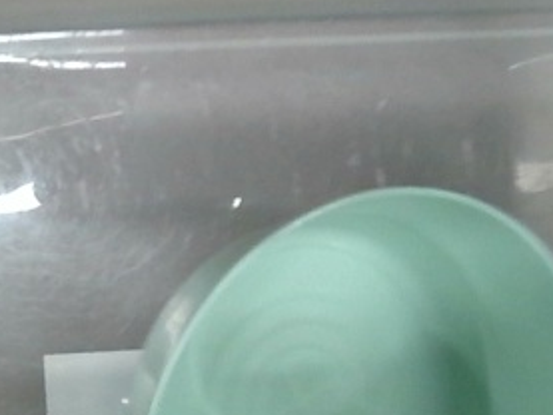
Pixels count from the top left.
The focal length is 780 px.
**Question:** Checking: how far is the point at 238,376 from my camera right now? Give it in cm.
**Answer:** The point at 238,376 sits about 22.8 cm away.

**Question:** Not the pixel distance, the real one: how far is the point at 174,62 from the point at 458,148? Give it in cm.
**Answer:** 8.7 cm

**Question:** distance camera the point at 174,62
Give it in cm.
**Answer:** That's 22.4 cm.

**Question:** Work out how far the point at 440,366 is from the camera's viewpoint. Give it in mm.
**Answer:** About 237 mm.

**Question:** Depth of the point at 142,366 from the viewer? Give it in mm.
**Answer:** It's roughly 217 mm from the lens.

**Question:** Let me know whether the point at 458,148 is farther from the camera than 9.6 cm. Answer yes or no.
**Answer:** yes

